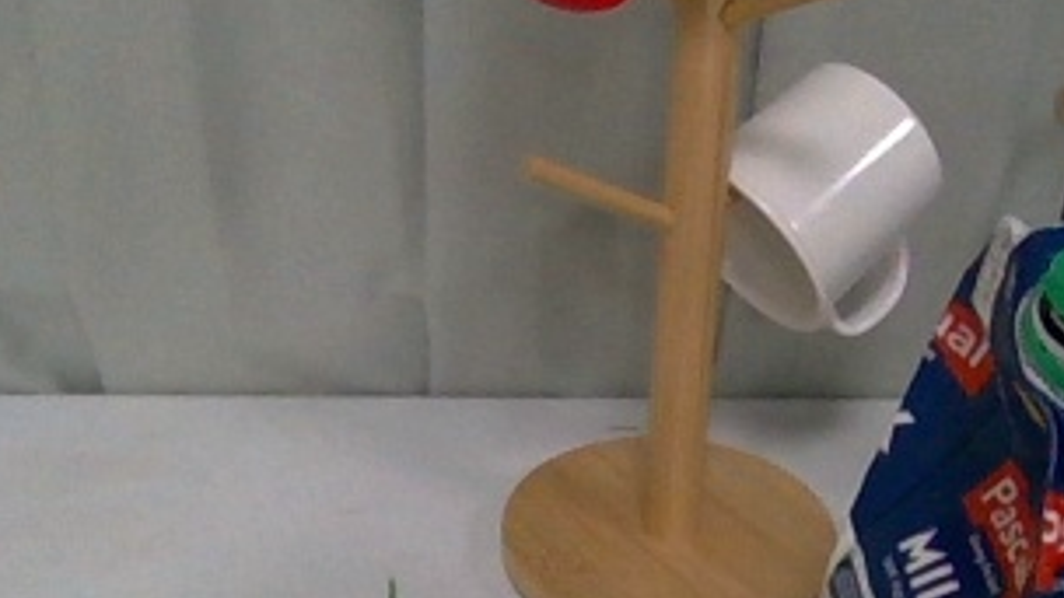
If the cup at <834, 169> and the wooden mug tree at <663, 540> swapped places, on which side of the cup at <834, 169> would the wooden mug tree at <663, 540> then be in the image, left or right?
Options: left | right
right
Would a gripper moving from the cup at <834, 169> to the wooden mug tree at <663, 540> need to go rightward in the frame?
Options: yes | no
no
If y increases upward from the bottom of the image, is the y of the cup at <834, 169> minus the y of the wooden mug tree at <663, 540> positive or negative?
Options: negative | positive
positive
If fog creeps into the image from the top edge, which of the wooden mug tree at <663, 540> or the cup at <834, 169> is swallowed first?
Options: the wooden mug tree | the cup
the cup
